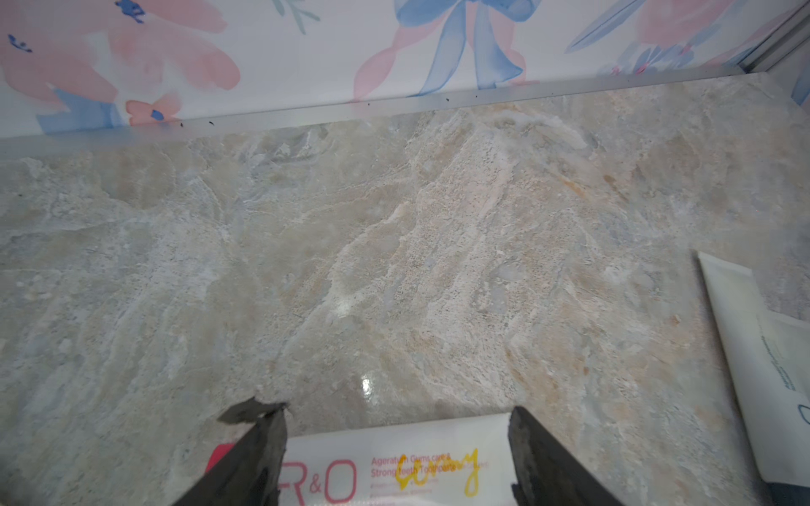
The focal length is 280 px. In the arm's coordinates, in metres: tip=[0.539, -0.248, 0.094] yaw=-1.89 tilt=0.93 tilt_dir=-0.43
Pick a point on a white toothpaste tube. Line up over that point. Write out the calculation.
White toothpaste tube: at (394, 466)
Spot straight below the gripper: (382, 408)
Gap right in the image ≈ 0.006 m
Gap up in the image ≈ -0.025 m
Image right, in the arm's axes = (cos(yaw), sin(yaw)) = (cos(-1.89), sin(-1.89)) = (-0.314, -0.949)
Image up, in the arm's axes = (-sin(yaw), cos(yaw)) = (0.949, -0.314)
Move = gap right * image right + gap up * image up = 0.006 * (-0.314, -0.949) + (-0.025) * (0.949, -0.314) = (-0.026, 0.002) m
Target = tip + move = (0.539, -0.248) + (-0.026, 0.002) = (0.513, -0.246) m
Length of the move = sqrt((-0.026)^2 + 0.002^2) = 0.026 m
Already lined up (within 0.02 m)? 0.026 >= 0.02, so no
